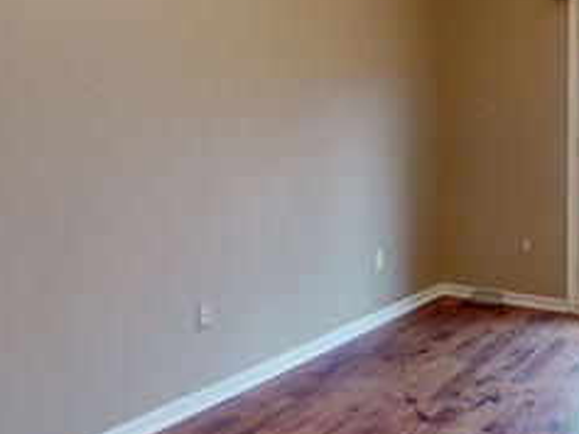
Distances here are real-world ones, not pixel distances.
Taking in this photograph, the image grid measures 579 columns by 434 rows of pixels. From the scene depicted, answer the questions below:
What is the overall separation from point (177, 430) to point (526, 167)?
265cm

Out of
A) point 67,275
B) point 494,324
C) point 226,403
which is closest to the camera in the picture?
point 67,275

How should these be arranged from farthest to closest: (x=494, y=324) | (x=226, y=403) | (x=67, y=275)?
(x=494, y=324) → (x=226, y=403) → (x=67, y=275)

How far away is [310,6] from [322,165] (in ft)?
2.79

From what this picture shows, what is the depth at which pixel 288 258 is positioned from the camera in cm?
342

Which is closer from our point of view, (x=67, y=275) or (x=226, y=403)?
(x=67, y=275)

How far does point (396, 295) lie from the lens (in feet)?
13.8

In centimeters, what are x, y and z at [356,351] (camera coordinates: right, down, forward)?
(40, 74, 359)

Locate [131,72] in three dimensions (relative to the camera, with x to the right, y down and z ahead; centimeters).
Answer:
(-57, -57, 271)

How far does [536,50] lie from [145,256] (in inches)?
108

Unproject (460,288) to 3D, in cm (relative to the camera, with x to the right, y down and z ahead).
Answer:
(126, 52, 455)

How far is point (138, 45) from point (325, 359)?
1819mm

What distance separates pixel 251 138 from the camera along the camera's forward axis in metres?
3.19

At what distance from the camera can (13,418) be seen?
98.3 inches

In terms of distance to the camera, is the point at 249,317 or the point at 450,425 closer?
the point at 450,425

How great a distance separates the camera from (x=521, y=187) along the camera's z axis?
13.6 feet

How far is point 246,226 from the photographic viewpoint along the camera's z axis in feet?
10.5

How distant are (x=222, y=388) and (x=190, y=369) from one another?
0.21 m

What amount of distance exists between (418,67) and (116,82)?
221cm

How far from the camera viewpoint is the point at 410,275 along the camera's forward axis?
4.33 m

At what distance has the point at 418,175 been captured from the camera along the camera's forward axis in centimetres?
432

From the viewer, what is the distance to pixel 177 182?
2.91 meters

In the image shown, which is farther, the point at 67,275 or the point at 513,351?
the point at 513,351
